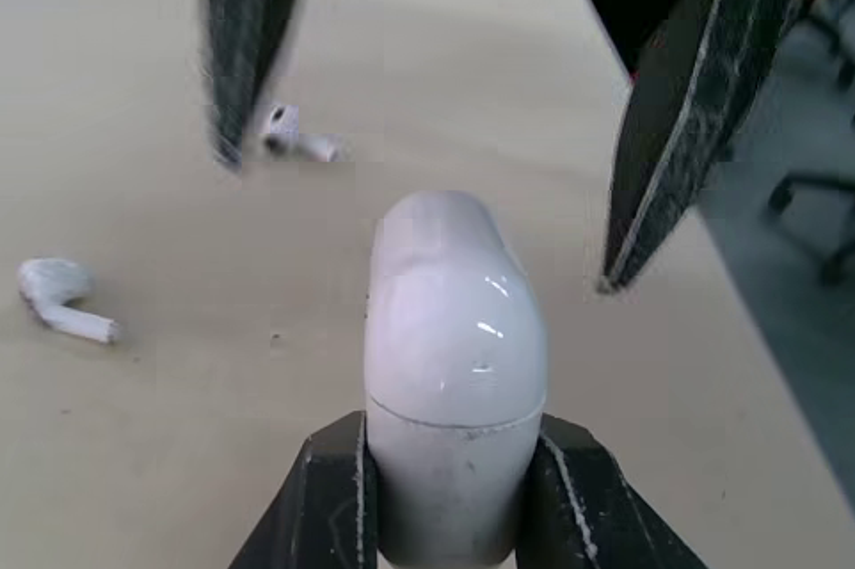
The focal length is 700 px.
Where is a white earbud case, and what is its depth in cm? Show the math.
Position in the image: (454, 392)
Endpoints: (365, 388), (546, 388)
Size in pixels = 546 - 365 = 181 px
Real size: about 2.0 cm
Depth = focal length * real size / size in pixels = 700 * 2.0 / 181 = 7.7 cm
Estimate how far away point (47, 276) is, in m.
0.175
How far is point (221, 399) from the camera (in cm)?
16.8
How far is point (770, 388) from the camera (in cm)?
20.9
